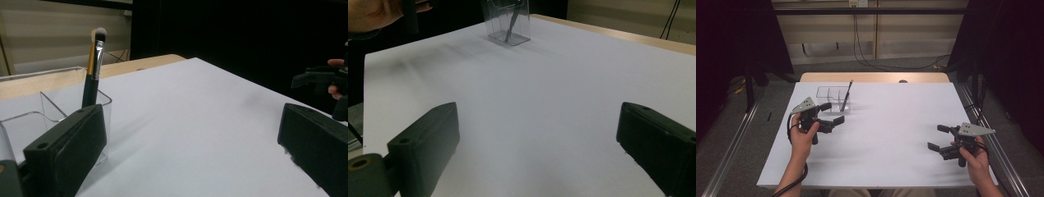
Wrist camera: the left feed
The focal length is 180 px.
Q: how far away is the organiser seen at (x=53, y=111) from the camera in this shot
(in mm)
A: Maybe 161 mm.
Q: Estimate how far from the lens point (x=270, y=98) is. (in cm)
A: I'd say 50.5 cm.
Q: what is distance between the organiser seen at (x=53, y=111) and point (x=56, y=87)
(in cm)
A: I get 3.4 cm.
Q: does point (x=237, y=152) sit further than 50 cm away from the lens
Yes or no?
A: No.
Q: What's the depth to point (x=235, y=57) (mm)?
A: I'd estimate 1150 mm.
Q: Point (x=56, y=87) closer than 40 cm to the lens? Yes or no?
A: Yes.
